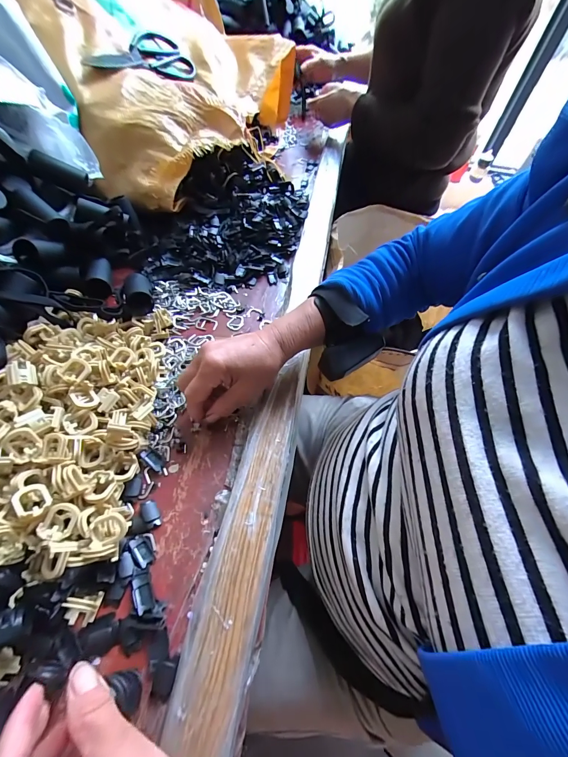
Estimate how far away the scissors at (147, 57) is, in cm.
50.6
